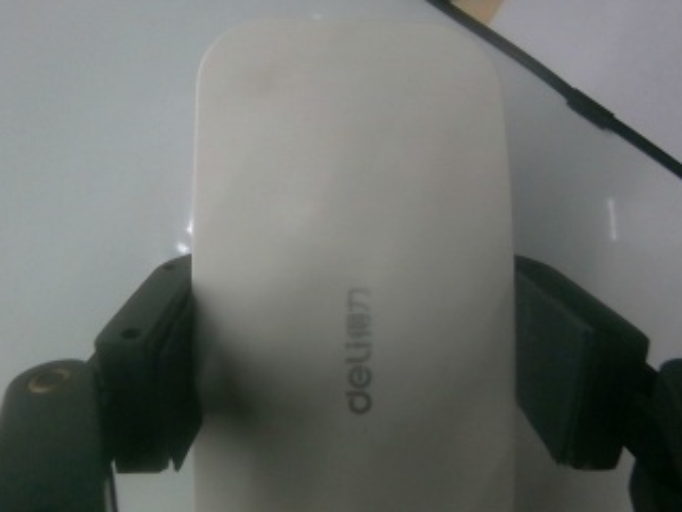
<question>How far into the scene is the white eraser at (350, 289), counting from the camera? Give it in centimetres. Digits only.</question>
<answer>8.8</answer>
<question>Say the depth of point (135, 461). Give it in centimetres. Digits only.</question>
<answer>7.1</answer>
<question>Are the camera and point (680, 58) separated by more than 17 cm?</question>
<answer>yes</answer>
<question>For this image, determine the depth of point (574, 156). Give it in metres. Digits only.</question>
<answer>0.272</answer>
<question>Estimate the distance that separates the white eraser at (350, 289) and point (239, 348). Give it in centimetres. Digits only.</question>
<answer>2.4</answer>
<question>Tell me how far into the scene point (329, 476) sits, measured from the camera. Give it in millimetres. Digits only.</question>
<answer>86</answer>
